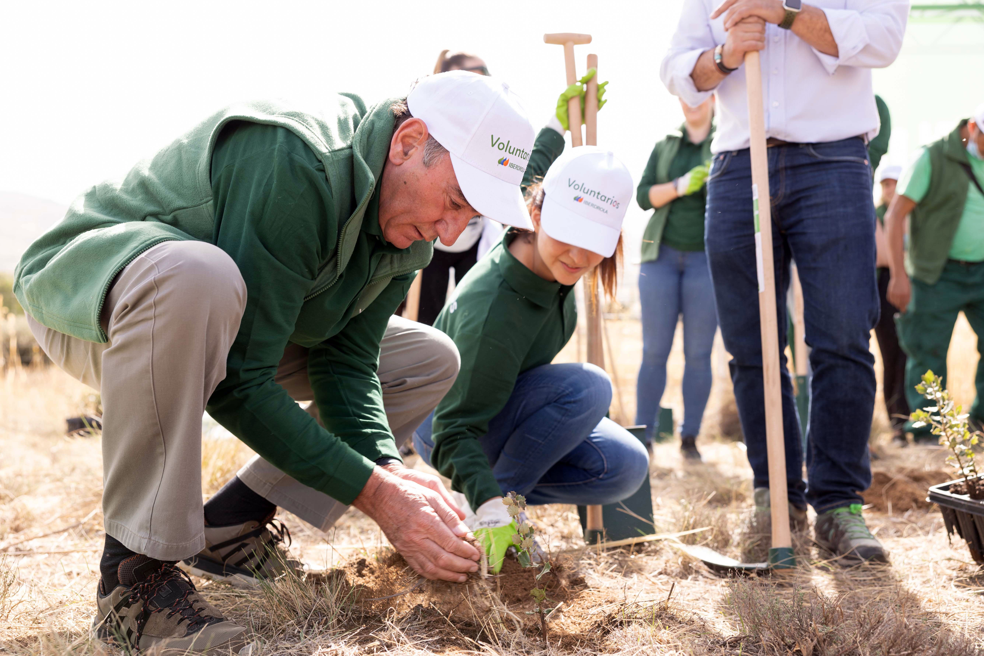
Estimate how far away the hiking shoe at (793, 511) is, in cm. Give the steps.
Opposite edges: (754, 513), (806, 513)
Real size across the view ≈ 17.5 cm
Apparent size = 806 − 754 = 52 px
Focal length ≈ 730 px
Distance = focal length × real size ÷ apparent size = 730 × 17.5 ÷ 52 = 245.7 cm
